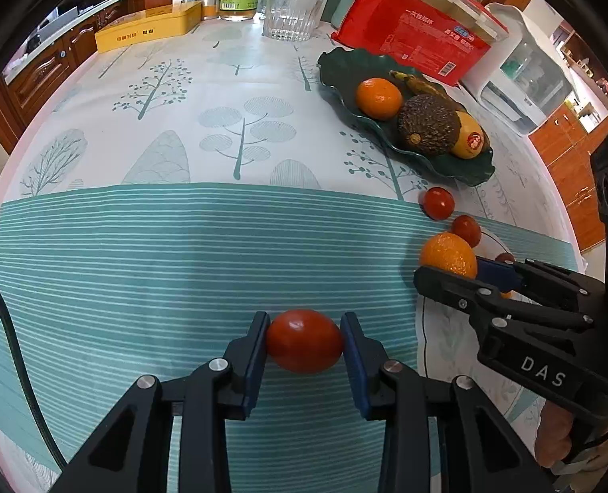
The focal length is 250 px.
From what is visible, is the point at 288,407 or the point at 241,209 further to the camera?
the point at 241,209

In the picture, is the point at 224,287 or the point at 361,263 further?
the point at 361,263

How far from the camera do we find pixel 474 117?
1.095 feet

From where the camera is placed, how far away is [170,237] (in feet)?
0.44

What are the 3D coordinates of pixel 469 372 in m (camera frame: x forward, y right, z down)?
(0.146, 0.135, 0.100)

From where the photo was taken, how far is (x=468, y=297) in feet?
0.33

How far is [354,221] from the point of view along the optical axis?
169mm

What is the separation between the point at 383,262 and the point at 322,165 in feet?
0.28

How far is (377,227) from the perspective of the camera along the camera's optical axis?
0.17 meters

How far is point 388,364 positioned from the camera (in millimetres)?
75

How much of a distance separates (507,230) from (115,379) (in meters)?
0.40

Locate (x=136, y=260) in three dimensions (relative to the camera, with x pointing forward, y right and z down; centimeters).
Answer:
(12.4, -10.2, 0.7)

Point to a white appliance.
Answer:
(519, 87)

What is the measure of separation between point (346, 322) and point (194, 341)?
3.20 inches

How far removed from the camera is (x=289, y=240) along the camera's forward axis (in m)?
0.15

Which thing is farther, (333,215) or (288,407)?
(333,215)

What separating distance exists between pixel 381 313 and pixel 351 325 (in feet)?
0.18

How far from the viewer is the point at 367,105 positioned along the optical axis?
20.0 centimetres

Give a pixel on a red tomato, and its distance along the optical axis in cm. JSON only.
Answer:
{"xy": [305, 340], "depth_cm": 9.7}
